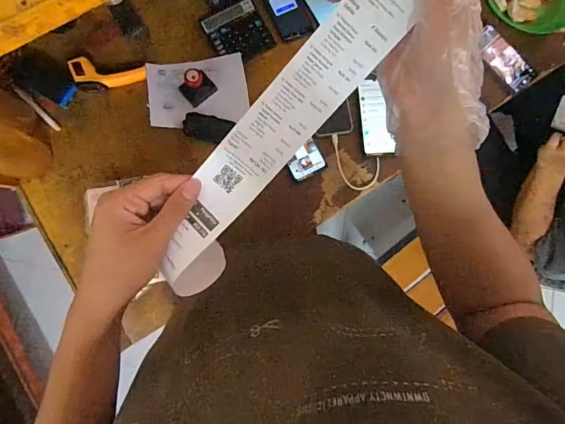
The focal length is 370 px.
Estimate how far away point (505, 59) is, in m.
0.823
